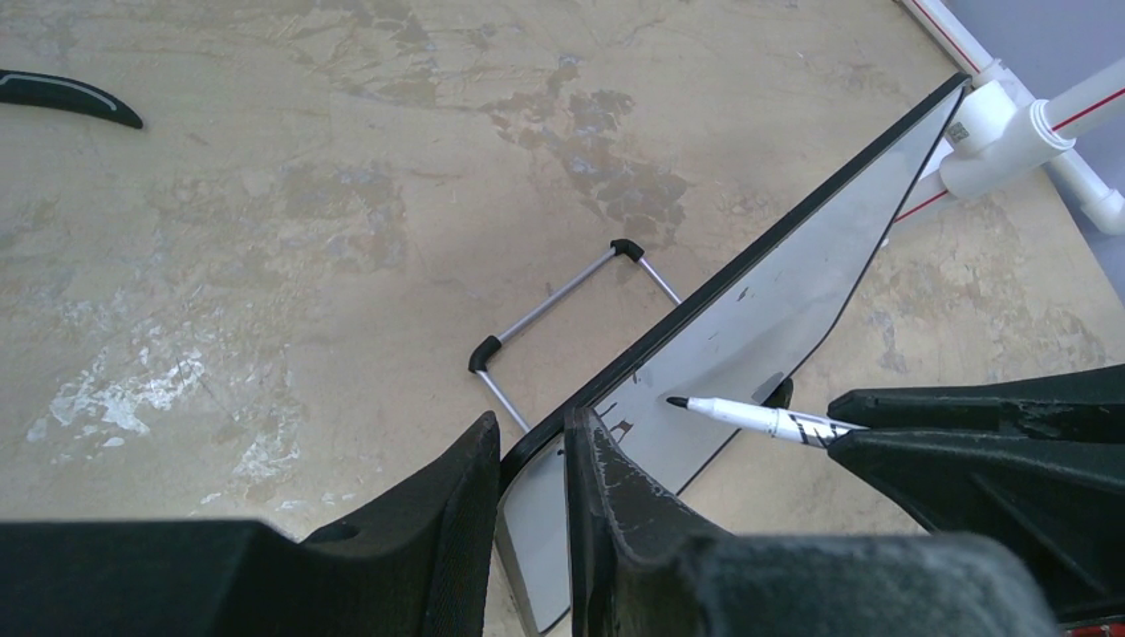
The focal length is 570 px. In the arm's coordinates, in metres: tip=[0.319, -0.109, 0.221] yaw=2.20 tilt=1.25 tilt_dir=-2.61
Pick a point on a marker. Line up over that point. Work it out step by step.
Marker: pixel (809, 430)
Where the gripper would land: (539, 417)
Gap right in the picture ≈ 0.090 m
Gap up in the picture ≈ 0.003 m
Picture right, in the arm's axes = (cos(yaw), sin(yaw)) = (cos(2.20), sin(2.20)) = (-0.589, 0.808)
Picture up, in the arm's axes = (-sin(yaw), cos(yaw)) = (-0.808, -0.589)
Move = gap right × picture right + gap up × picture up = 0.090 × (-0.589, 0.808) + 0.003 × (-0.808, -0.589) = (-0.055, 0.071) m
Target = tip + move = (0.319, -0.109) + (-0.055, 0.071) = (0.264, -0.038) m
Length of the move = √((-0.055)² + 0.071²) = 0.090 m
Lined up to begin with (within 0.02 m)? 0.090 ≥ 0.02, so no
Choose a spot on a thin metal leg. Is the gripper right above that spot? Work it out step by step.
Thin metal leg: pixel (642, 262)
Where the gripper would land: (539, 417)
Gap right in the picture ≈ 0.127 m
Gap up in the picture ≈ 0.169 m
Picture right, in the arm's axes = (cos(yaw), sin(yaw)) = (cos(2.20), sin(2.20)) = (-0.589, 0.808)
Picture up, in the arm's axes = (-sin(yaw), cos(yaw)) = (-0.808, -0.589)
Move = gap right × picture right + gap up × picture up = 0.127 × (-0.589, 0.808) + 0.169 × (-0.808, -0.589) = (-0.211, 0.003) m
Target = tip + move = (0.319, -0.109) + (-0.211, 0.003) = (0.108, -0.106) m
Length of the move = √((-0.211)² + 0.003²) = 0.211 m
Lined up (within 0.02 m)? 0.211 ≥ 0.02, so no
